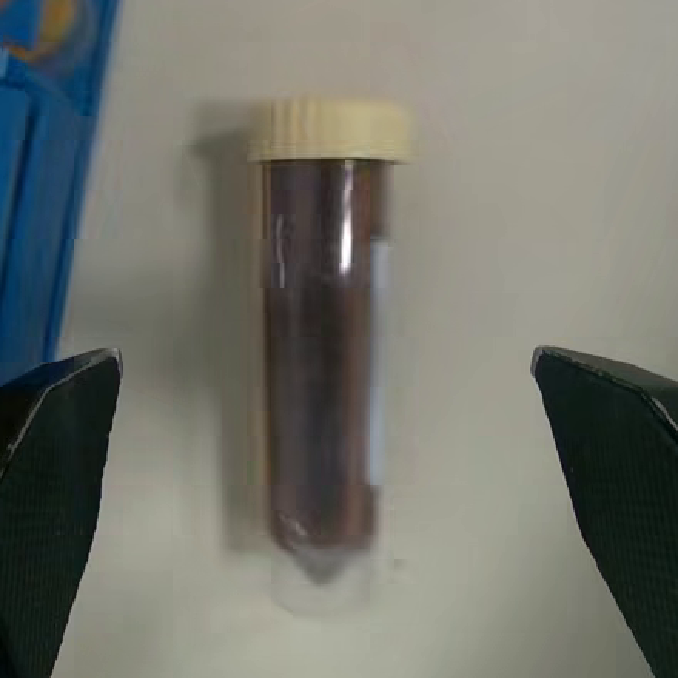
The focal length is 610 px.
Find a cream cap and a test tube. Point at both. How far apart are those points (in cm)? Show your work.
Cream cap: pixel (307, 127), depth: about 12.7 cm
Test tube: pixel (324, 154), depth: about 12.8 cm
Offset in the image plane: about 0.7 cm
Depth offset = 12.8 - 12.7 = 0.1 cm
Distance = sqrt(offset in the image plane^2 + depth offset^2) = sqrt(0.7^2 + 0.1^2) = 0.7 cm
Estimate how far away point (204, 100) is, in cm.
14.7
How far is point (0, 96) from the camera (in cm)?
10.5
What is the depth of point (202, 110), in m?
0.148
